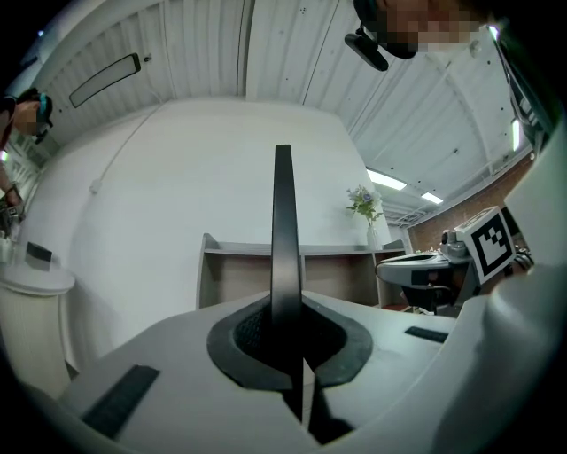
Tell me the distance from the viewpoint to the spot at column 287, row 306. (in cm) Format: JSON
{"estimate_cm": 8.2}
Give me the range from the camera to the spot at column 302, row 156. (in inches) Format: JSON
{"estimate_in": 20.8}
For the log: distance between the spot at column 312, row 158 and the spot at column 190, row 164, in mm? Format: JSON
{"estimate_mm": 479}
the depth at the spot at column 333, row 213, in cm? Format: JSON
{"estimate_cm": 46.3}
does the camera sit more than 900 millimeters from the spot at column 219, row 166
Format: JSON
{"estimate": false}
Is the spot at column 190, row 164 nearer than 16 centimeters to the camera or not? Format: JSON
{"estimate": false}
